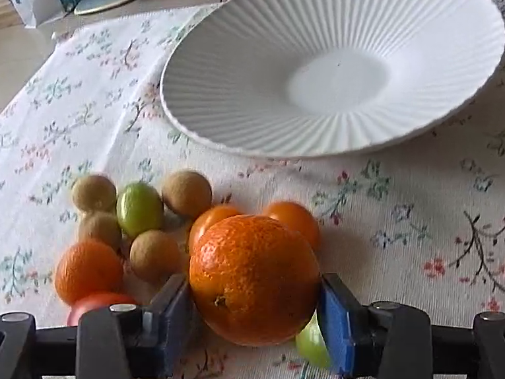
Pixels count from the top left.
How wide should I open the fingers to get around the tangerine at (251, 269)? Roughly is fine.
3cm.
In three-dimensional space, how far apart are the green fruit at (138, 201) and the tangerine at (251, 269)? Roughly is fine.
15cm.
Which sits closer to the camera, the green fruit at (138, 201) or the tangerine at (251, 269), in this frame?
The tangerine.
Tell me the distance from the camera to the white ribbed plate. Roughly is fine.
32cm.
